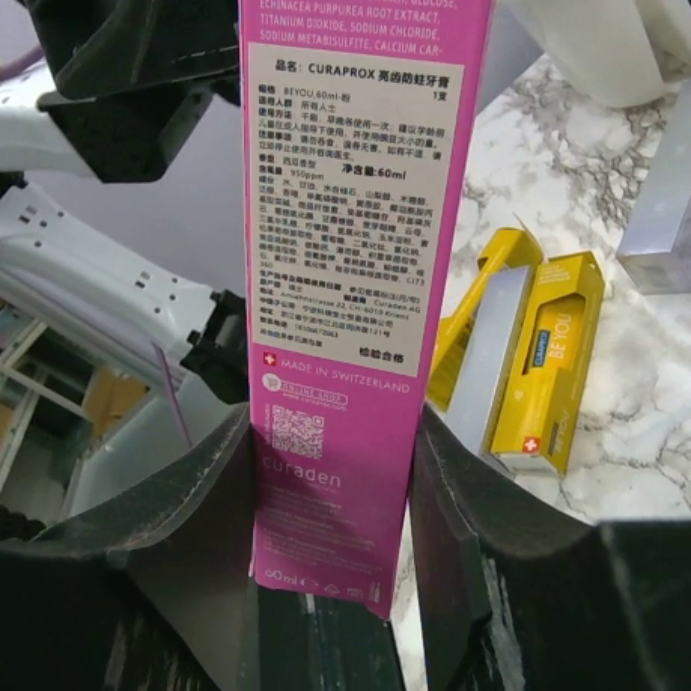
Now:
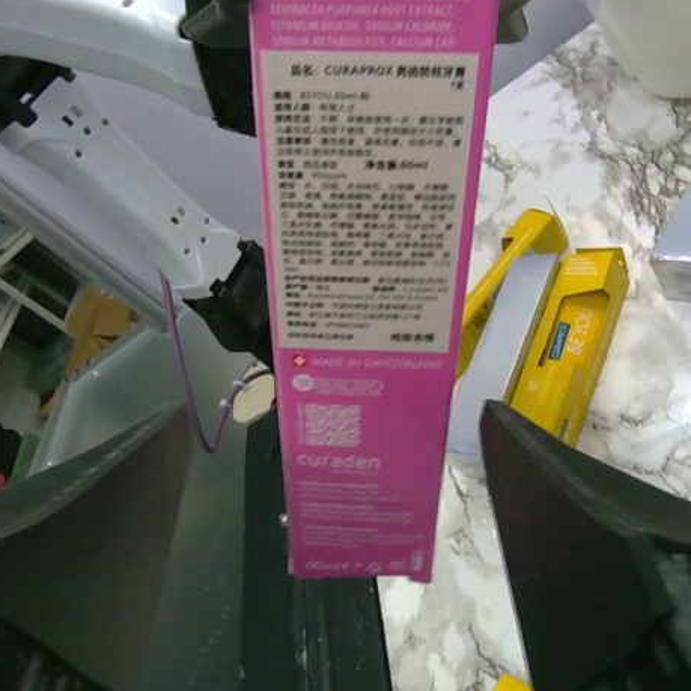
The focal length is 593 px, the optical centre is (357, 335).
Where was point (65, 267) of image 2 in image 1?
[79, 353]
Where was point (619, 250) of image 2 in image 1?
[589, 254]
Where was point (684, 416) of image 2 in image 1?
[672, 404]
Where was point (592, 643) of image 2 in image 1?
on the gripper
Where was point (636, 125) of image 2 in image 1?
[594, 138]
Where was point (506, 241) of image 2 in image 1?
[481, 261]
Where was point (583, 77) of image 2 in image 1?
[541, 102]
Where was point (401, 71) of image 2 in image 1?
moved
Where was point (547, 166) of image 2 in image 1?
[516, 188]
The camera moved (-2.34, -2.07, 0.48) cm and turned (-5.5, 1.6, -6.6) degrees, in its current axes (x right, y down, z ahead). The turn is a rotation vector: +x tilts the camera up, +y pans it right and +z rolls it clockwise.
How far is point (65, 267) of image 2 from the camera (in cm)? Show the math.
Match in image 1: (79, 353)
Lens distortion: small
Without the rotation = (79, 353) rotated by (5.5, -1.6, 6.6) degrees = (60, 262)
Parallax in x = 60 - 65 = -5 px, too small to triangulate
Depth by eye ~ 271.9 cm
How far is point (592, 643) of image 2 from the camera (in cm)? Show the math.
Match in image 1: it moves with the camera, so can't triangulate
Depth by eye ~ 7.8 cm
